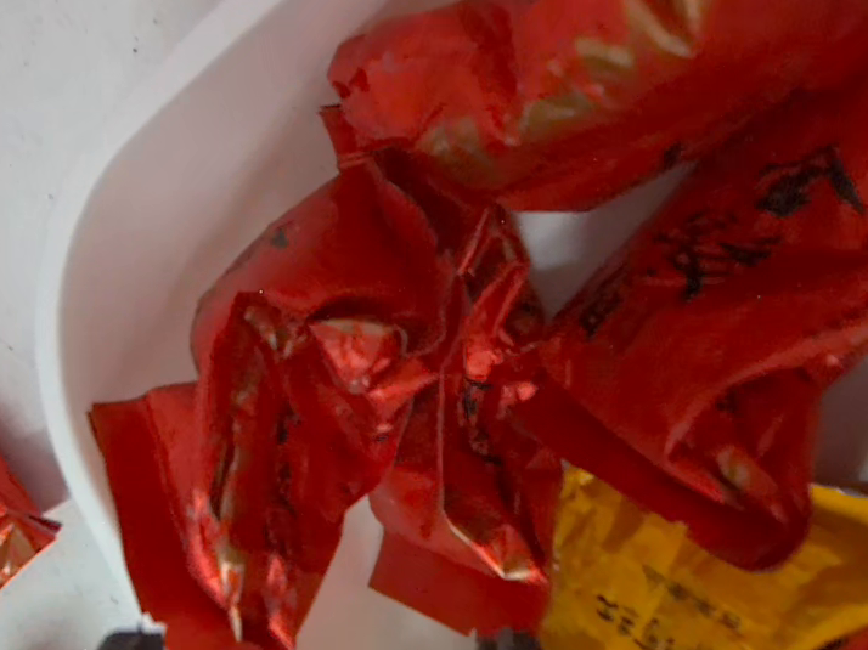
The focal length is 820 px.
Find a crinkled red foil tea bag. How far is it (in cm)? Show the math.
Position in the image: (354, 327)
Opposite edges: (111, 490), (489, 378)
Apparent span = sqrt((489 - 111)^2 + (490 - 378)^2) = 394 px
Actual span: about 6.8 cm
Depth = focal length * actual span / apparent span = 820 * 6.8 / 394 = 14.2 cm
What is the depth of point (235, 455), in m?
0.130
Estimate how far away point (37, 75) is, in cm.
22.1
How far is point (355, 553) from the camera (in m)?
0.192
